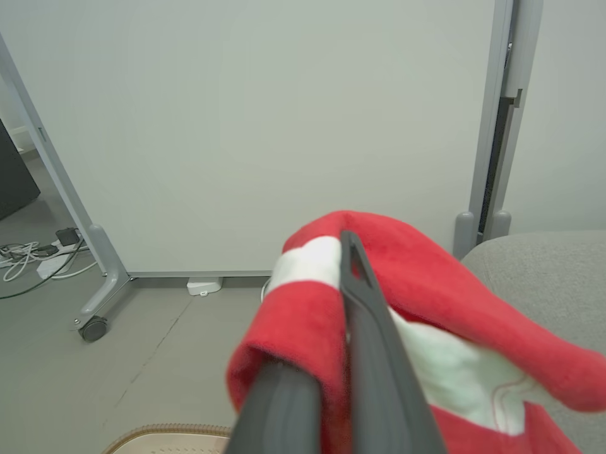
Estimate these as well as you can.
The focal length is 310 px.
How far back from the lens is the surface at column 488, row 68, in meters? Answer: About 0.513 meters.
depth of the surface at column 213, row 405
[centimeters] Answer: Roughly 63.5 centimeters from the viewpoint.
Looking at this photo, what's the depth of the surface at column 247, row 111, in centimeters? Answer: I'd estimate 64.0 centimeters.
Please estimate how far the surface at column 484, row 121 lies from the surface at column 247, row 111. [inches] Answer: They're about 18.7 inches apart.
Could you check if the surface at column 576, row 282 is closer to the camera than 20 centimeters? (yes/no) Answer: no
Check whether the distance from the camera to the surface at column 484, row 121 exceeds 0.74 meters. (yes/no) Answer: no
